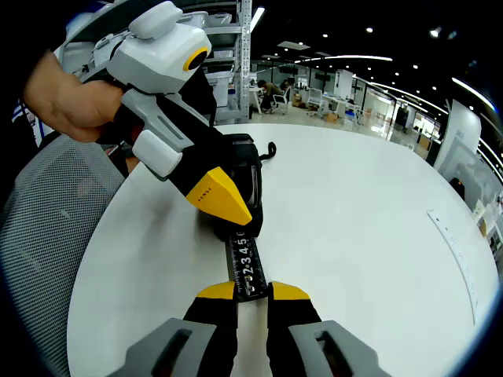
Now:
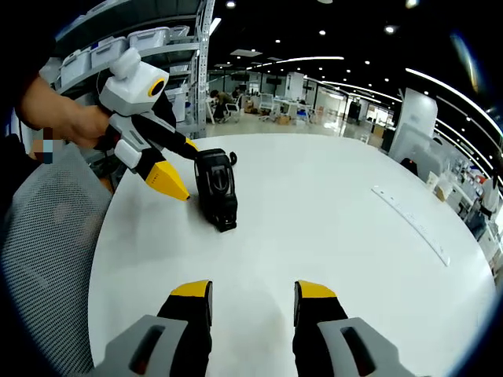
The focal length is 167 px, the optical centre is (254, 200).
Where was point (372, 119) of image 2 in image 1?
[419, 129]
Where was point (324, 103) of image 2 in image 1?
[373, 105]
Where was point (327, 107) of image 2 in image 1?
[375, 109]
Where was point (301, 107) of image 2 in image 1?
[349, 106]
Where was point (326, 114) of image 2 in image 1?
[374, 117]
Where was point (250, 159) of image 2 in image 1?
[291, 152]
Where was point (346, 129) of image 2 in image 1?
[392, 135]
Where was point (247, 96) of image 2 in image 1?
[296, 90]
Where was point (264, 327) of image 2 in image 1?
out of view
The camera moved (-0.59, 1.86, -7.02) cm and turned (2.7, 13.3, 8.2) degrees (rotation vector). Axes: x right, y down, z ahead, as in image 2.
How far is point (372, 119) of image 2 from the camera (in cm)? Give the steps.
Match in image 1: (419, 129)
Lens distortion: too large to triangulate
Estimated depth ≈ 412.7 cm
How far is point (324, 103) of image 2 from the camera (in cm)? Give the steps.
Match in image 1: (373, 105)
Lens distortion: too large to triangulate
Estimated depth ≈ 488.8 cm
